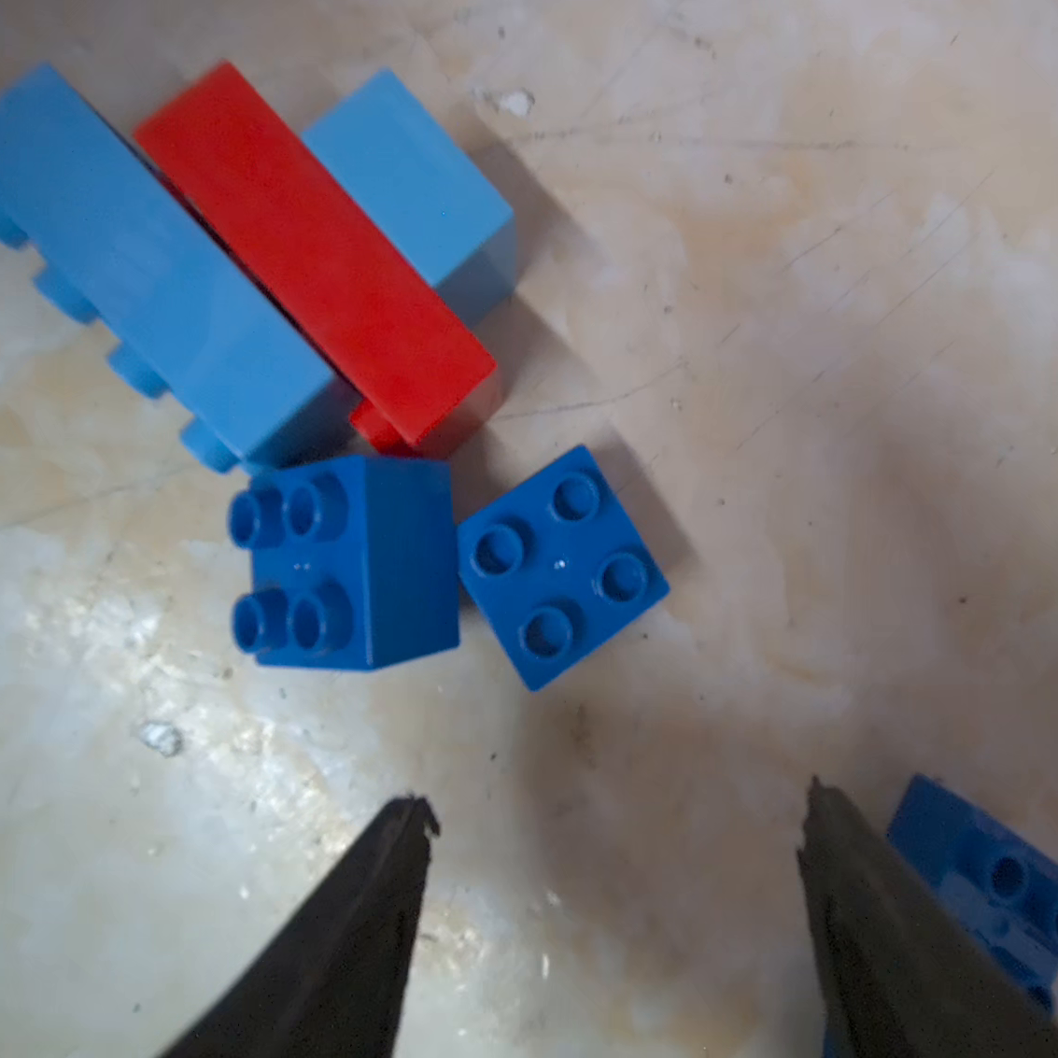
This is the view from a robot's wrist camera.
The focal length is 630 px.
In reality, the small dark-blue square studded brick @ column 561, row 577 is 3.1 cm wide.
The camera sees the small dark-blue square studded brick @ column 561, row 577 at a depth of 11.6 cm.
